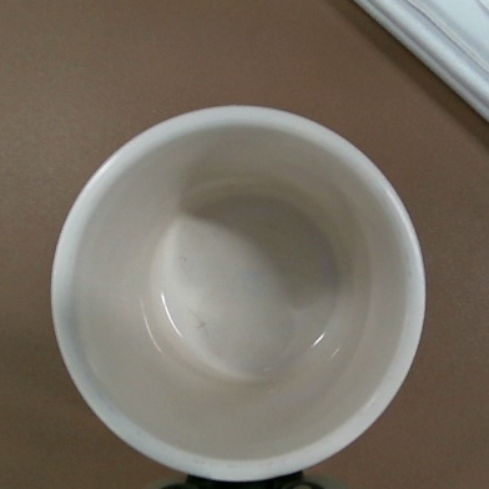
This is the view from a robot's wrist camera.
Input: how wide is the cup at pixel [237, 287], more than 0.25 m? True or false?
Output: False
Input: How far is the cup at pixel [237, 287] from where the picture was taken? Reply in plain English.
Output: In camera coordinates, the cup at pixel [237, 287] has a depth of 20.0 cm.
